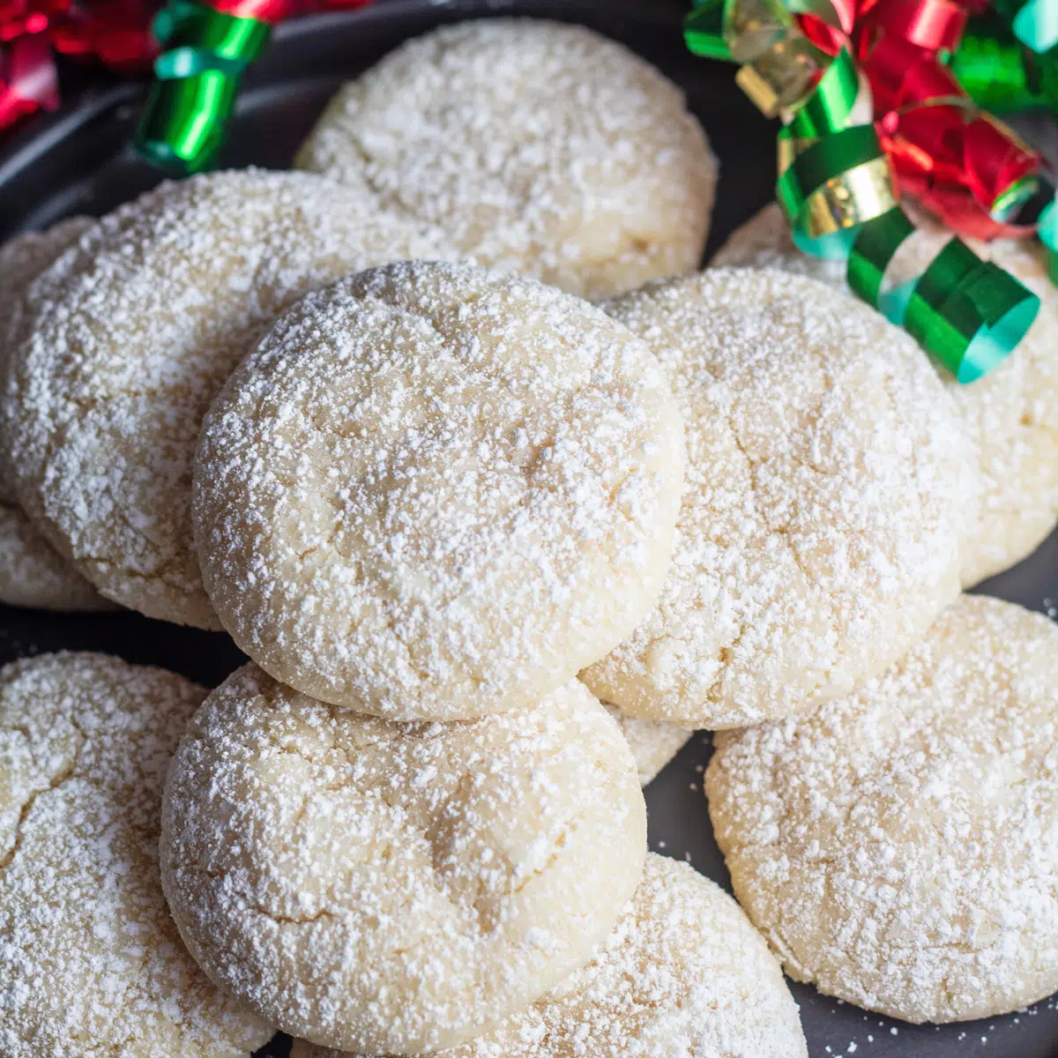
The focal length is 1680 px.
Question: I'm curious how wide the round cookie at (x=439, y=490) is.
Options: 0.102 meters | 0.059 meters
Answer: 0.059 meters

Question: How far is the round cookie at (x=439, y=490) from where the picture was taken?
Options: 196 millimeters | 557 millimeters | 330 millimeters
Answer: 196 millimeters

